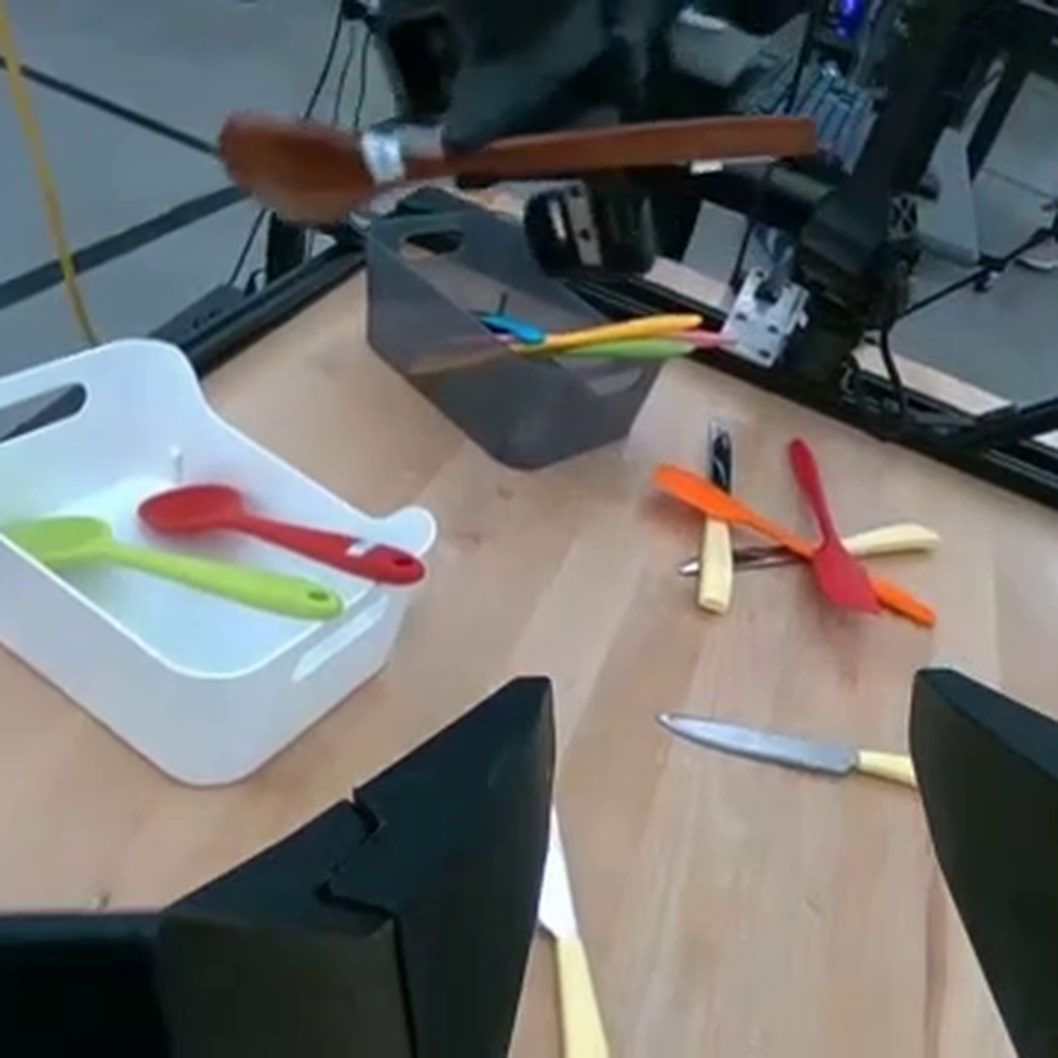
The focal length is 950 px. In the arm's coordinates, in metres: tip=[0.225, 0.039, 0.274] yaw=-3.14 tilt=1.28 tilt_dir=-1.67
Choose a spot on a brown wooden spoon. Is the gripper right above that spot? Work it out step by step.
Brown wooden spoon: at (568, 145)
Spot straight below the gripper: below the image
Gap right in the image ≈ -0.030 m
Gap up in the image ≈ 0.231 m
Image right, in the arm's axes = (cos(yaw), sin(yaw)) = (cos(-3.14), sin(-3.14)) = (-1.000, -0.002)
Image up, in the arm's axes = (-sin(yaw), cos(yaw)) = (0.002, -1.000)
Move = gap right · image right + gap up · image up = -0.030 · (-1.000, -0.002) + 0.231 · (0.002, -1.000) = (0.030, -0.231) m
New position = tip + move = (0.225, 0.039) + (0.030, -0.231) = (0.255, -0.192) m
Distance to move = √(0.030² + (-0.231)²) = 0.233 m
Lined up (within 0.02 m)? 0.233 ≥ 0.02, so no
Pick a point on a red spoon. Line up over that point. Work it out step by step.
Red spoon: at (277, 530)
Spot straight below the gripper: below the image
Gap right in the image ≈ -0.112 m
Gap up in the image ≈ 0.262 m
Image right, in the arm's axes = (cos(yaw), sin(yaw)) = (cos(-3.14), sin(-3.14)) = (-1.000, -0.002)
Image up, in the arm's axes = (-sin(yaw), cos(yaw)) = (0.002, -1.000)
Move = gap right · image right + gap up · image up = -0.112 · (-1.000, -0.002) + 0.262 · (0.002, -1.000) = (0.113, -0.262) m
New position = tip + move = (0.225, 0.039) + (0.113, -0.262) = (0.338, -0.223) m
Distance to move = √(0.113² + (-0.262)²) = 0.285 m
Already lined up (within 0.02 m)? 0.285 ≥ 0.02, so no
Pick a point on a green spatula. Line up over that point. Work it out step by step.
Green spatula: at (189, 571)
Spot straight below the gripper: below the image
Gap right in the image ≈ -0.136 m
Gap up in the image ≈ 0.223 m
Image right, in the arm's axes = (cos(yaw), sin(yaw)) = (cos(-3.14), sin(-3.14)) = (-1.000, -0.002)
Image up, in the arm's axes = (-sin(yaw), cos(yaw)) = (0.002, -1.000)
Move = gap right · image right + gap up · image up = -0.136 · (-1.000, -0.002) + 0.223 · (0.002, -1.000) = (0.136, -0.223) m
New position = tip + move = (0.225, 0.039) + (0.136, -0.223) = (0.361, -0.184) m
Distance to move = √(0.136² + (-0.223)²) = 0.261 m
Already lined up (within 0.02 m)? 0.261 ≥ 0.02, so no
